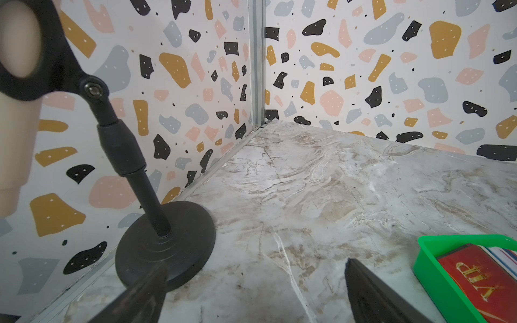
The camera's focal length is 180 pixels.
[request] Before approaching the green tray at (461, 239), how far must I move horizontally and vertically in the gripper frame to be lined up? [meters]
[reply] 0.214 meters right / 0.059 meters down
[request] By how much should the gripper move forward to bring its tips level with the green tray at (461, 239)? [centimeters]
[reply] 7.4 centimeters
